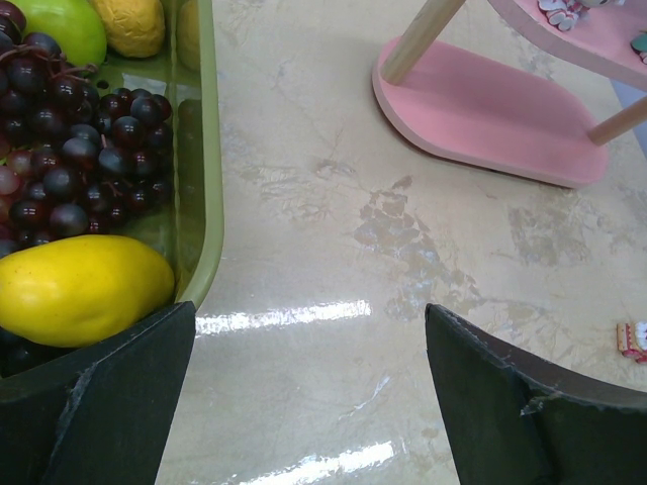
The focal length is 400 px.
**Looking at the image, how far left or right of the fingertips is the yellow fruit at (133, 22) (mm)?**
149 mm to the left

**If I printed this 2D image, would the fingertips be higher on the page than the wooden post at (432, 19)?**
no

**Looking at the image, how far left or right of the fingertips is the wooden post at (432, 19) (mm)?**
111 mm to the right

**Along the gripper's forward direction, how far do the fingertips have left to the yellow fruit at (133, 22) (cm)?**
26.5 cm

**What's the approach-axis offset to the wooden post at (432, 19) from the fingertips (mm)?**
342 mm

